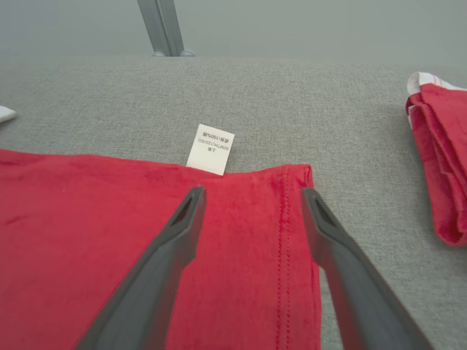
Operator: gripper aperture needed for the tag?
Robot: Measured across, the tag comes to 26 millimeters.
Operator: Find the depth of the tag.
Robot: The distance from the camera to the tag is 165 millimeters.
